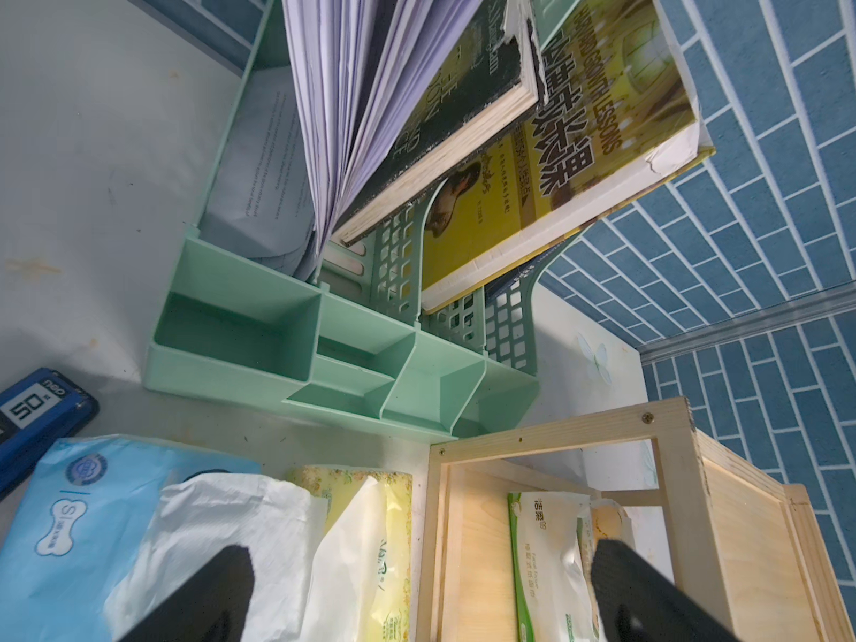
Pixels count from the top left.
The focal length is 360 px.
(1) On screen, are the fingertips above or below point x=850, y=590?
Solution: Above.
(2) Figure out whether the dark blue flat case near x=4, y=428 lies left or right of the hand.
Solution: Left.
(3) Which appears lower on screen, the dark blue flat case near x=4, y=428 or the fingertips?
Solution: The fingertips.
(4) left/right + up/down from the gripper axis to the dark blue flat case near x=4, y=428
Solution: Left 8.0 inches, down 0.9 inches.
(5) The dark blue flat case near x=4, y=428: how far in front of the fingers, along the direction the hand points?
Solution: 3.0 inches.
